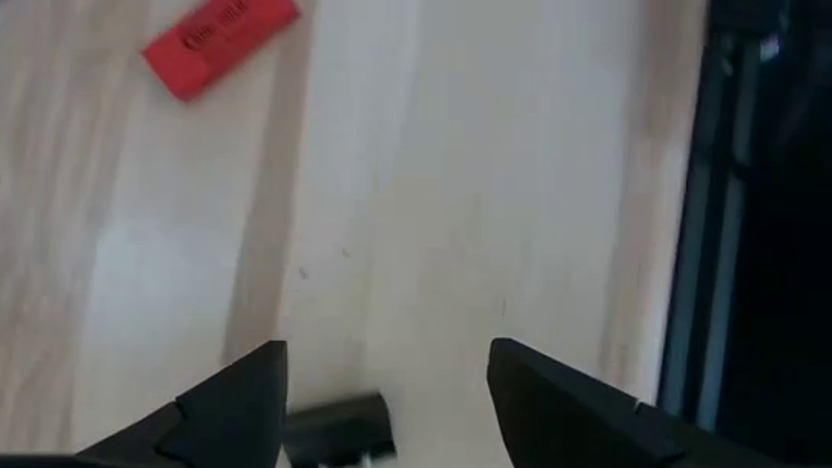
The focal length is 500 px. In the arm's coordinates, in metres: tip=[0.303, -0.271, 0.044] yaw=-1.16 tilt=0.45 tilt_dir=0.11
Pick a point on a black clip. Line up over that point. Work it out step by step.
Black clip: at (340, 435)
Where the gripper would land: (357, 351)
Error right in the image ≈ -0.005 m
Error up in the image ≈ -0.025 m
Image right, in the arm's axes = (cos(yaw), sin(yaw)) = (cos(-1.16), sin(-1.16)) = (0.399, -0.917)
Image up, in the arm's axes = (-sin(yaw), cos(yaw)) = (0.917, 0.399)
Move = error right × image right + error up × image up = -0.005 × (0.399, -0.917) + (-0.025) × (0.917, 0.399) = (-0.025, -0.005) m
Goal = tip + move = (0.303, -0.271) + (-0.025, -0.005) = (0.278, -0.276) m
Distance to move = √((-0.025)² + (-0.005)²) = 0.025 m
Lined up before moving (within 0.02 m)? 0.025 ≥ 0.02, so no
